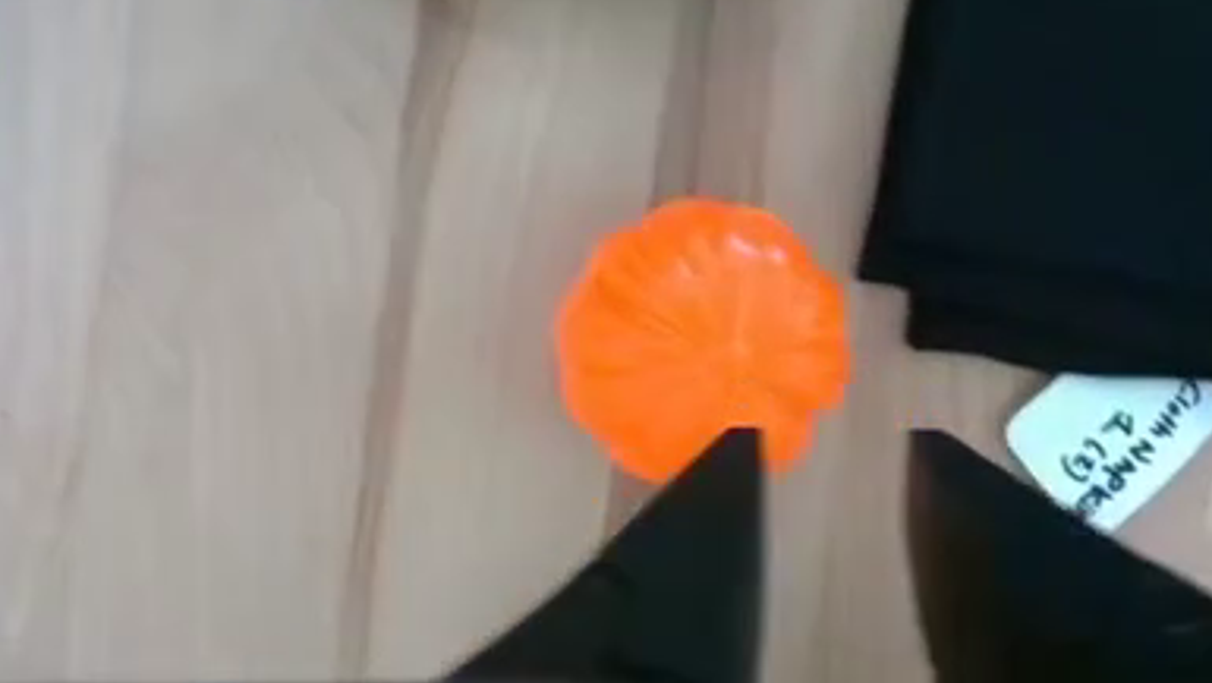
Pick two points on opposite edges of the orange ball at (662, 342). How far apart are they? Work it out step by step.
Actual size ≈ 5.0 cm
Endpoints: (557, 356), (844, 318)
Size in the image = √((844 − 557)² + (356 − 318)²) = 290 px
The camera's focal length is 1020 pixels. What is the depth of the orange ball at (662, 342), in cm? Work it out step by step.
Depth = focal length × actual size / size in the image = 1020 × 5.0 / 290 = 17.6 cm
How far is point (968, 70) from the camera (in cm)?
19.7
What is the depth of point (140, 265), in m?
0.174
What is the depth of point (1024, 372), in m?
0.216
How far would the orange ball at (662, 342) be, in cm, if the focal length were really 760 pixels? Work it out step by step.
Depth = focal length × actual size / size in the image = 760 × 5.0 / 290 = 13.1 cm
